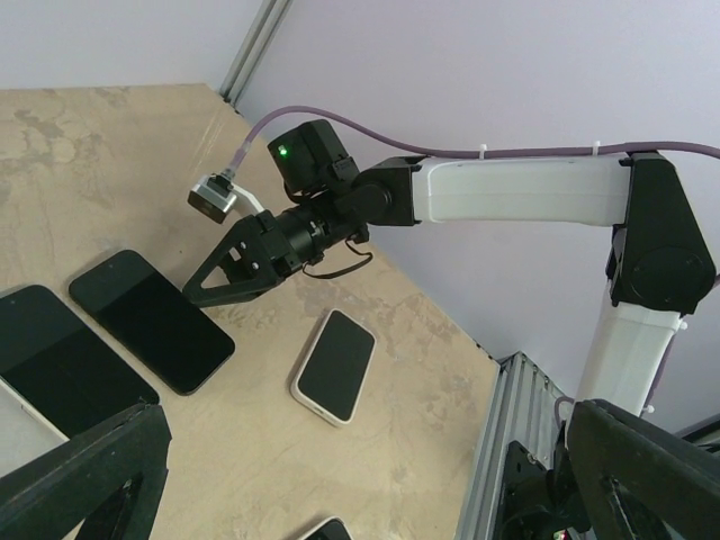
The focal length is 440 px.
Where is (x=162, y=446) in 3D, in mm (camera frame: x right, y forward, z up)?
(-43, 95, -38)

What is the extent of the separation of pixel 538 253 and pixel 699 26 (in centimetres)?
35.9

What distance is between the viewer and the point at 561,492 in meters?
0.485

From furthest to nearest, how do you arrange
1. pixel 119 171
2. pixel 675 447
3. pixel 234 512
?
pixel 119 171 → pixel 234 512 → pixel 675 447

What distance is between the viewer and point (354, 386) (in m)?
0.504

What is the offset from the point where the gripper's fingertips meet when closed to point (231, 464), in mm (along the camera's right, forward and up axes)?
(-114, 282, -132)

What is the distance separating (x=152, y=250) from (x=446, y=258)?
0.499 m

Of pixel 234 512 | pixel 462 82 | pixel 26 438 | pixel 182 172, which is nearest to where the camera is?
pixel 26 438

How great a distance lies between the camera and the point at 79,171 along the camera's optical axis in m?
0.477

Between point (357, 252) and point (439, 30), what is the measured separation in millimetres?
357

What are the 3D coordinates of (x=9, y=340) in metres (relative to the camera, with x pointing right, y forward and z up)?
(-0.265, 0.327, -0.052)

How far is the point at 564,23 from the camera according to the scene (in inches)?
23.56

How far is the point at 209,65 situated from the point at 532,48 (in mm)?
515

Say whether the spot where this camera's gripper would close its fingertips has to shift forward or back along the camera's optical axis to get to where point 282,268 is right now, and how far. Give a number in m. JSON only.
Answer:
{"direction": "forward", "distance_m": 0.305}

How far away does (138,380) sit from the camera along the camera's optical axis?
367mm

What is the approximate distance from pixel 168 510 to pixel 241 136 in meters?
0.564

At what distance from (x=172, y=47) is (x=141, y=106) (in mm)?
104

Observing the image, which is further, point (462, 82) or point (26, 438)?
point (462, 82)

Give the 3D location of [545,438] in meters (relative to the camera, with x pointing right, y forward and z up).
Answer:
(0.292, 0.696, -0.266)

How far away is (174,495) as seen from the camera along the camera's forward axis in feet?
1.101

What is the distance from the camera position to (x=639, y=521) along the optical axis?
0.255 feet

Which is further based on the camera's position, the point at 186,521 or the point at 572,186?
the point at 572,186

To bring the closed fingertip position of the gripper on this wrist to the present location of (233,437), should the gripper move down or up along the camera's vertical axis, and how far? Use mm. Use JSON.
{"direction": "down", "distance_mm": 115}

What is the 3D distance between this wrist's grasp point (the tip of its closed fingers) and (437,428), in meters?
0.502

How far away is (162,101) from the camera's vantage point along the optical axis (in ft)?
2.140

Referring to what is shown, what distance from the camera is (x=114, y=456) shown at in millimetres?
76
